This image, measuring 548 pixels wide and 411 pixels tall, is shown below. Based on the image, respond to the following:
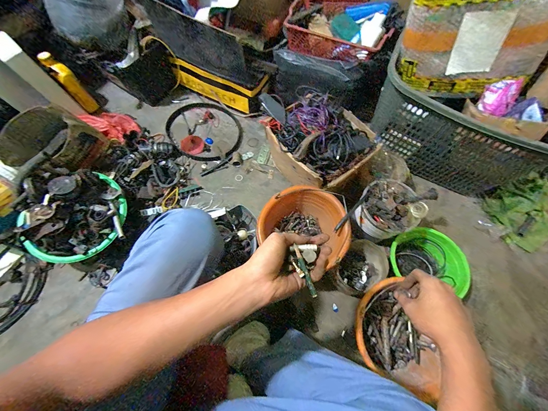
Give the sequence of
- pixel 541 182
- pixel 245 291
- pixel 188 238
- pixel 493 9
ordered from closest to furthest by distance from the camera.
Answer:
pixel 245 291 → pixel 188 238 → pixel 493 9 → pixel 541 182

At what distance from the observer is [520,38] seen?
1.823 ft

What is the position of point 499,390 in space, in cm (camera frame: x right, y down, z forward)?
(64.4, 52.9, 66.8)

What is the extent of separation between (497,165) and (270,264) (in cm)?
95.0

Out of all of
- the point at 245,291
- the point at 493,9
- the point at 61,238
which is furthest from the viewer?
the point at 61,238

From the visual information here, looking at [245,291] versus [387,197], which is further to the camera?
[387,197]

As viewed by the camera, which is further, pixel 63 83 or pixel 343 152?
pixel 63 83

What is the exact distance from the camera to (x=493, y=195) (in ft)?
2.73

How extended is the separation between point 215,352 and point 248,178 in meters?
0.56

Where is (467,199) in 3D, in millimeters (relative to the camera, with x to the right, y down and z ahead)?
(721, -25, 870)

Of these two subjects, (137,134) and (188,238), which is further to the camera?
(137,134)

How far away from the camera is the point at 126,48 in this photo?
897mm

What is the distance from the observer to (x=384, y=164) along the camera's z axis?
0.77 metres

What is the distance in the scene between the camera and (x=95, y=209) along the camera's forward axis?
2.175ft

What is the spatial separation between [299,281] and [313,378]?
20.9cm

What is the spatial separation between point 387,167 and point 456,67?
30.8cm

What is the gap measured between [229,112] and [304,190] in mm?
551

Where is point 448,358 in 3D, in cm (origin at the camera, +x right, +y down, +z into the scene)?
(22.9, 20.0, 30.7)

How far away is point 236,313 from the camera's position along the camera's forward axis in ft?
0.96

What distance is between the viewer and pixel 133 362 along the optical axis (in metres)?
0.26

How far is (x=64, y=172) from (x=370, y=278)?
3.116 feet

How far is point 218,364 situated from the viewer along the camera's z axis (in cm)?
50.7

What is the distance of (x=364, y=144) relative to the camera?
66.4 cm
